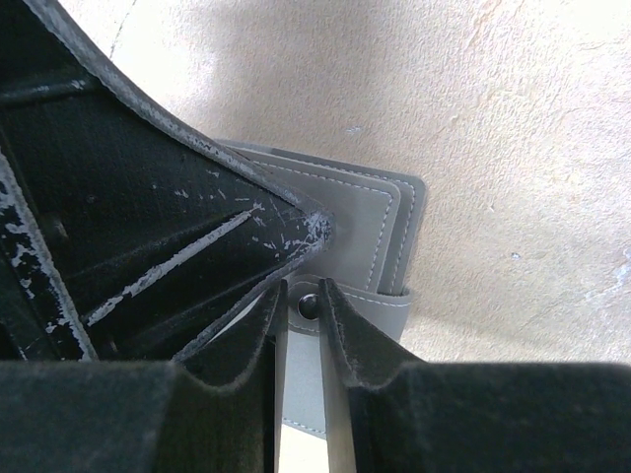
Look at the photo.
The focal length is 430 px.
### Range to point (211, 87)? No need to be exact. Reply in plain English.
Roughly 16 cm from the viewpoint.

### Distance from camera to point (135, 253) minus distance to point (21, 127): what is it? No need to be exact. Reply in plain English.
Point (135, 253) sits 2 cm further back.

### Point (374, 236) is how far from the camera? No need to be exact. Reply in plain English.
Point (374, 236) sits about 15 cm away.

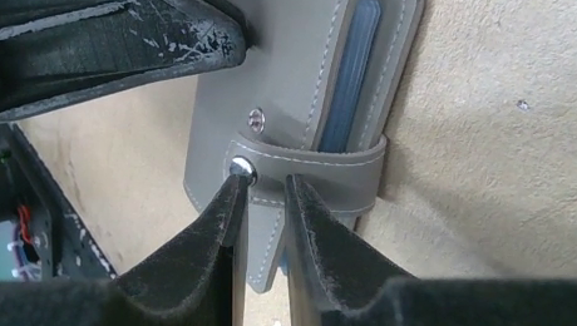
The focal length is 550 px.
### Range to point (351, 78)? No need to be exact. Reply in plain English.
Roughly 14 cm from the viewpoint.

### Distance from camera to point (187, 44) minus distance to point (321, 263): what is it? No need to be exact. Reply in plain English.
Point (187, 44) sits 6 cm further back.

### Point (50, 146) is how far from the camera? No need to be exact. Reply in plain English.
Point (50, 146) sits about 42 cm away.

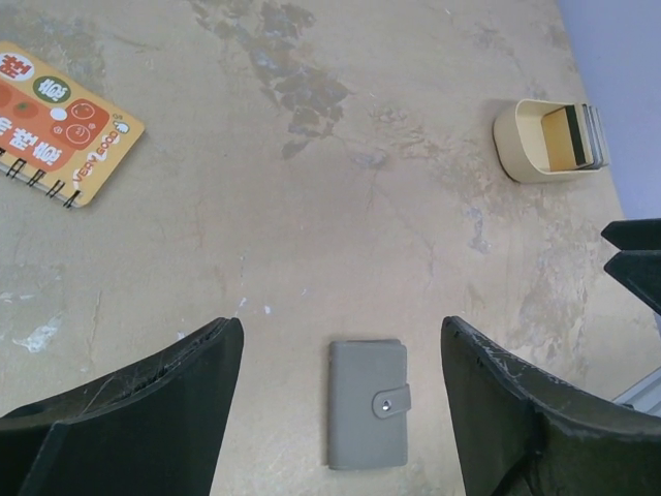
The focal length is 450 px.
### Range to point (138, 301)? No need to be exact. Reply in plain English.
Roughly 33 cm from the viewpoint.

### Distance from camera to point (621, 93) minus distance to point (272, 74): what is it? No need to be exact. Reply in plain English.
Point (621, 93) sits 26 cm further back.

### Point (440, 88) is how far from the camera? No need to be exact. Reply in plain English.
Point (440, 88) sits about 54 cm away.

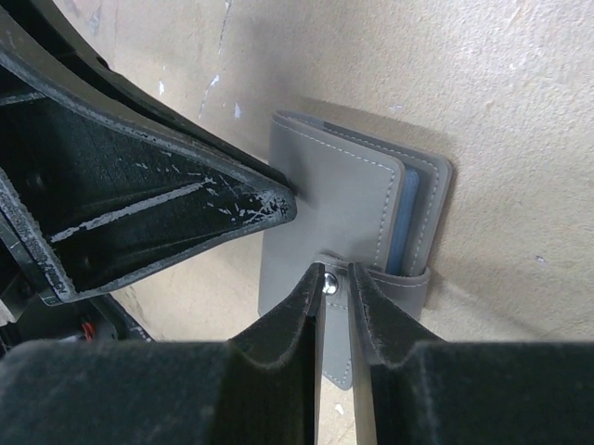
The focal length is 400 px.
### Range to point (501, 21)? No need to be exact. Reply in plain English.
Roughly 11 cm from the viewpoint.

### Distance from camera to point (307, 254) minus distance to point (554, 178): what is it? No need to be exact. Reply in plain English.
Point (307, 254) sits 6 cm further back.

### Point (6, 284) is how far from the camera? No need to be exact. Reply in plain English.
Point (6, 284) sits about 12 cm away.

